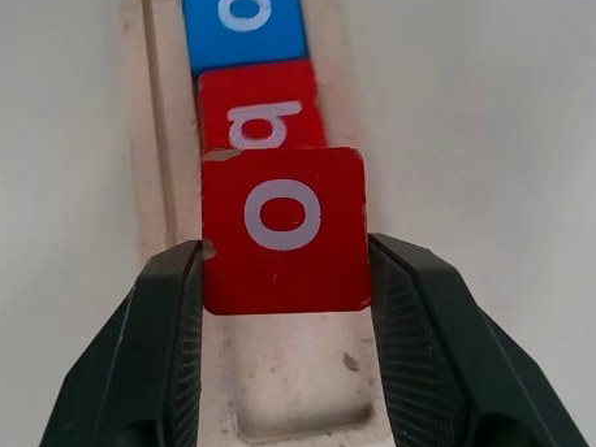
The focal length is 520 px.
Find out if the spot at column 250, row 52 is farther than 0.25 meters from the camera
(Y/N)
N
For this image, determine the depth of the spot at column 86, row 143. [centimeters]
13.1 centimeters
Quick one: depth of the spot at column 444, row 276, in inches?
3.0 inches
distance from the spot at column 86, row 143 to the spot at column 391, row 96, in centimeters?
8.2 centimeters
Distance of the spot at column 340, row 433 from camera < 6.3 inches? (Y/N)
Y
